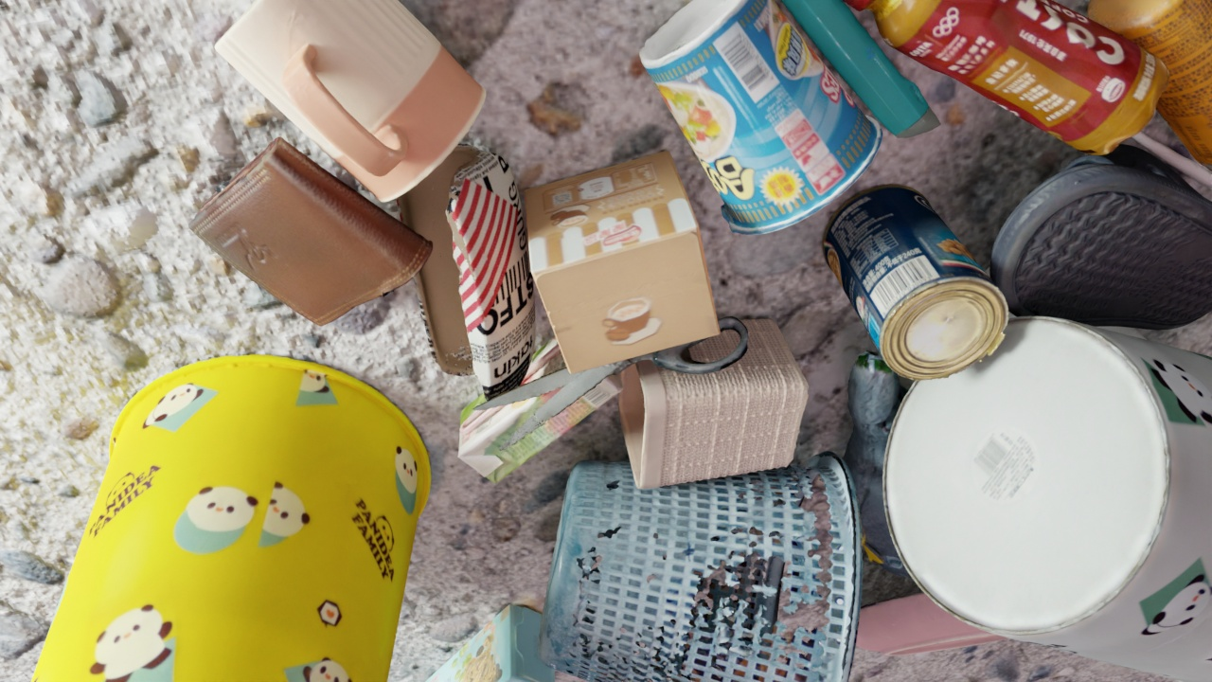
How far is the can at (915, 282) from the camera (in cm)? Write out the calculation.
Edge pixels: (861, 192), (964, 369)
True size ≈ 12.6 cm
Size in pixels = √((964 − 861)² + (369 − 192)²) = 205 px
Focal length ≈ 870 px
Distance from the camera = focal length × true size ÷ size in pixels = 870 × 12.6 ÷ 205 = 53.5 cm
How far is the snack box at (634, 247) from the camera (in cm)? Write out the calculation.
Edge pixels: (593, 170), (644, 354)
True size ≈ 11.3 cm
Size in pixels = √((644 − 593)² + (354 − 170)²) = 191 px
Distance from the camera = focal length × true size ÷ size in pixels = 870 × 11.3 ÷ 191 = 51.5 cm
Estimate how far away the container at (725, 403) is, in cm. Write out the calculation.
Edge pixels: (620, 422), (807, 384)
True size ≈ 13.1 cm
Size in pixels = √((807 − 620)² + (422 − 384)²) = 191 px
Distance from the camera = focal length × true size ÷ size in pixels = 870 × 13.1 ÷ 191 = 59.7 cm
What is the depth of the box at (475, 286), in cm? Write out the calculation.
Edge pixels: (457, 147), (509, 390)
True size ≈ 15.3 cm
Size in pixels = √((509 − 457)² + (390 − 147)²) = 249 px
Distance from the camera = focal length × true size ÷ size in pixels = 870 × 15.3 ÷ 249 = 53.5 cm
